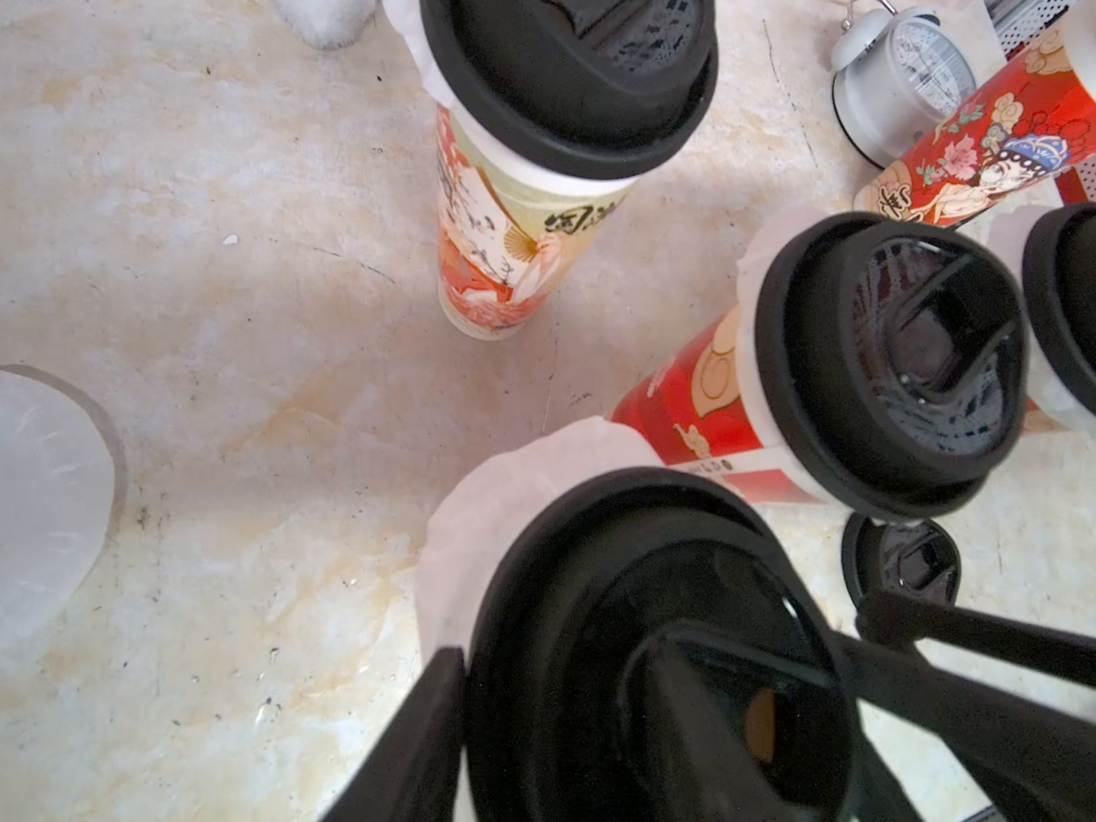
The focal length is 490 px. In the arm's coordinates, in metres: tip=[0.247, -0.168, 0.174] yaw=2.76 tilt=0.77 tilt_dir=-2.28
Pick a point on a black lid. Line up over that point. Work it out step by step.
Black lid: pixel (576, 59)
Going straight down, the gripper lands at: (553, 671)
Error right in the image ≈ 0.002 m
Error up in the image ≈ 0.126 m
Image right, in the arm's axes = (cos(yaw), sin(yaw)) = (cos(2.76), sin(2.76)) = (-0.928, 0.372)
Image up, in the arm's axes = (-sin(yaw), cos(yaw)) = (-0.372, -0.928)
Move = error right · image right + error up · image up = 0.002 · (-0.928, 0.372) + 0.126 · (-0.372, -0.928) = (-0.049, -0.116) m
Goal = tip + move = (0.247, -0.168) + (-0.049, -0.116) = (0.198, -0.284) m
Length of the move = √((-0.049)² + (-0.116)²) = 0.126 m
Already lined up (within 0.02 m)? 0.126 ≥ 0.02, so no
